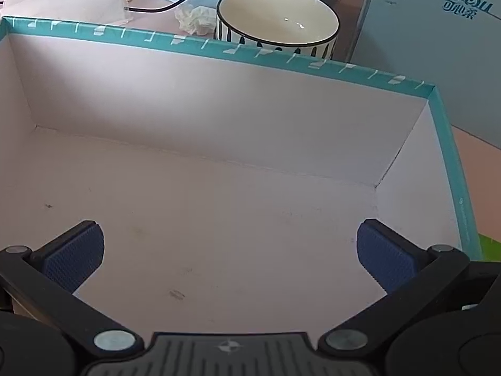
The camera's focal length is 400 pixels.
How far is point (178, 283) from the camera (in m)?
0.249
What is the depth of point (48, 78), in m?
0.277
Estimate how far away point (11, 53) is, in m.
0.260
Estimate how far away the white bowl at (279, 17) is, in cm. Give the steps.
True span: about 10.8 cm
Opposite edges: (217, 7), (338, 29)
Apparent span = sqrt((338 - 217)^2 + (29 - 7)^2) = 123 px
Distance = focal length * true span / apparent span = 400 * 10.8 / 123 = 35.1 cm
